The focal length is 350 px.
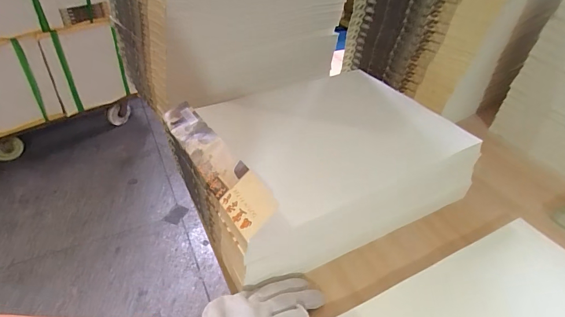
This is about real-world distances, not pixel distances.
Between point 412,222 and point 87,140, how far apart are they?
78.36 inches

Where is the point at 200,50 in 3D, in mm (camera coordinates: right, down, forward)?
(-135, -178, 582)

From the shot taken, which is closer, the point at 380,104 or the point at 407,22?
the point at 380,104

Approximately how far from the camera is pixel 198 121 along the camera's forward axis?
1.534 feet

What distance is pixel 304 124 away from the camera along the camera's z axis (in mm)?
505

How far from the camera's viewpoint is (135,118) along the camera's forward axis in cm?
214.5

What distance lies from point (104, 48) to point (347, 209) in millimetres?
1616

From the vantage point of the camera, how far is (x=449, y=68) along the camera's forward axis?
606 mm

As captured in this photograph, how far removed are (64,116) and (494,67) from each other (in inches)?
67.71

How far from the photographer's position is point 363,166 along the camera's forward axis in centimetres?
43.2

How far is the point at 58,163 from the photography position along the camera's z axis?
180.9 cm

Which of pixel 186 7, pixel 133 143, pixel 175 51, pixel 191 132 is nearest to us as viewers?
pixel 191 132

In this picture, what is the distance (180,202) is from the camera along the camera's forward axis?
1630mm

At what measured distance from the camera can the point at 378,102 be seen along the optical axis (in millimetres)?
543

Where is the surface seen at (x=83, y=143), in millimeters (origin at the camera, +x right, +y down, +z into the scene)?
(-1110, -86, 1964)

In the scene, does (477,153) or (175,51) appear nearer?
(477,153)

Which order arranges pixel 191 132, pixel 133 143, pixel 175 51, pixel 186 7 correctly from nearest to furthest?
pixel 191 132, pixel 186 7, pixel 175 51, pixel 133 143

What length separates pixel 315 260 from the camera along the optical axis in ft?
1.383

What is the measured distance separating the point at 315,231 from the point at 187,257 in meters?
1.132

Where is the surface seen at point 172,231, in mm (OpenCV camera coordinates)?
(-462, 309, 1482)

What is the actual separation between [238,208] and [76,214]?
1561 millimetres

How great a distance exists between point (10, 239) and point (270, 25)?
61.62 inches

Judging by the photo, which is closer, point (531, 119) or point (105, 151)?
point (531, 119)
